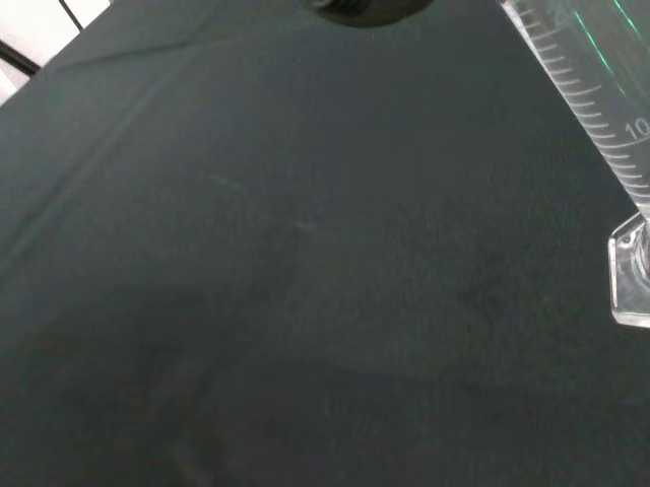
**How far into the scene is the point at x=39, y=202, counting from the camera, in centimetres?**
50.2 cm

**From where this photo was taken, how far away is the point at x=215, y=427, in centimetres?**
28.5 cm

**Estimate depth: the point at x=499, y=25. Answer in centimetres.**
43.1 cm

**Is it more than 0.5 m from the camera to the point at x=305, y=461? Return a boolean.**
false

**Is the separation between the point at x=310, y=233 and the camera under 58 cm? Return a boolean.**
true

